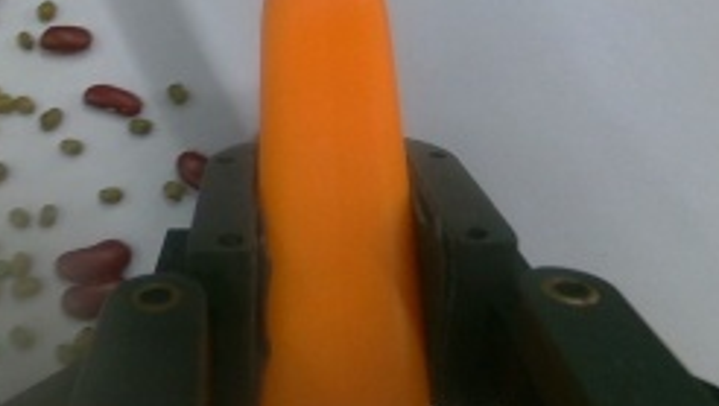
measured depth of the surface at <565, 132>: 19.5 cm
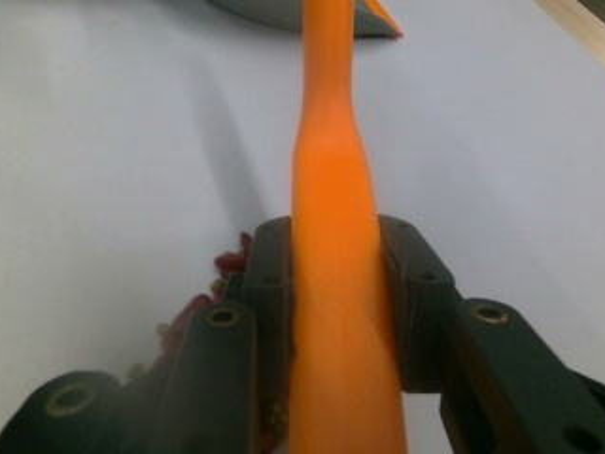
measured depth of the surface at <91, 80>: 21.1 cm
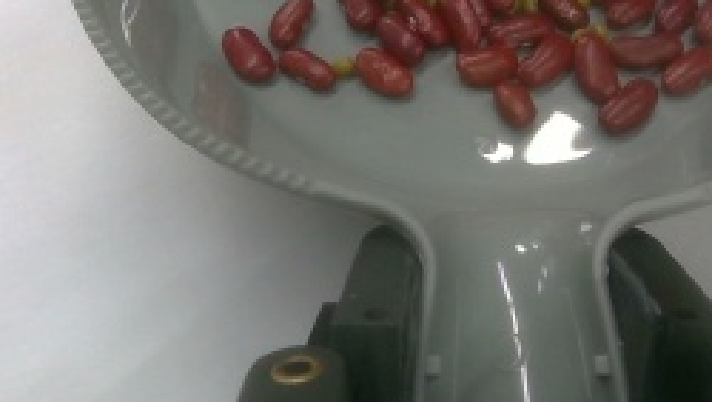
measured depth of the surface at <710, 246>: 16.0 cm
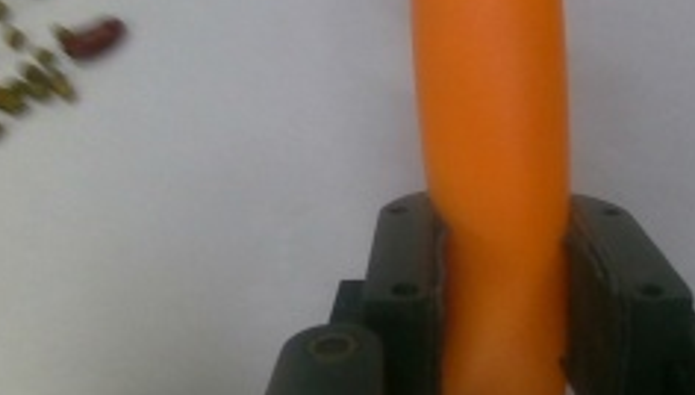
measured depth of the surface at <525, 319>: 8.9 cm
